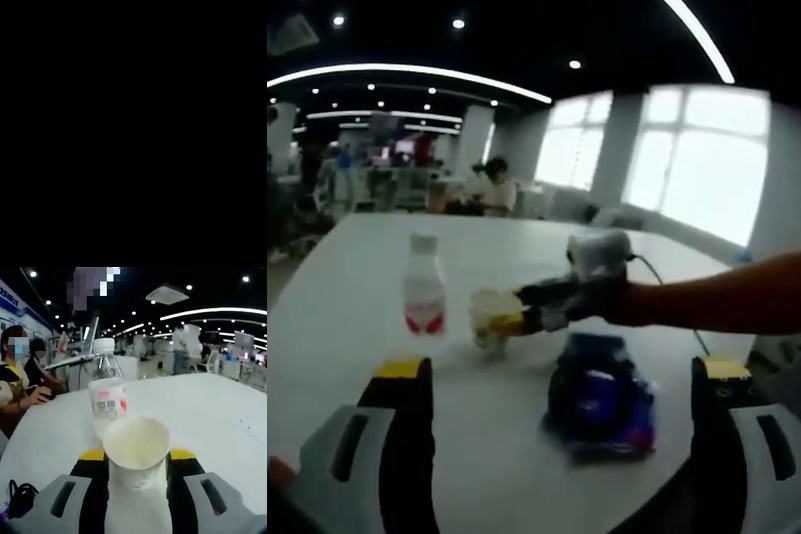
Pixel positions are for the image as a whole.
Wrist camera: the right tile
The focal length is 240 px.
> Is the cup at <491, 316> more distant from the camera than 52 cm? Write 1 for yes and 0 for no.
0
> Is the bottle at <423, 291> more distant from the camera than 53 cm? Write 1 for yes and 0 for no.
0
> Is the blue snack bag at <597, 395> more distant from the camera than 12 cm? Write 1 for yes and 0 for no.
1
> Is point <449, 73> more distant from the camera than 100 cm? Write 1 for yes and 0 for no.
1
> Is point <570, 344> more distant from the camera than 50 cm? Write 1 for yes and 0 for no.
0
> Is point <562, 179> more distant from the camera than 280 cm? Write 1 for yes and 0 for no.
1
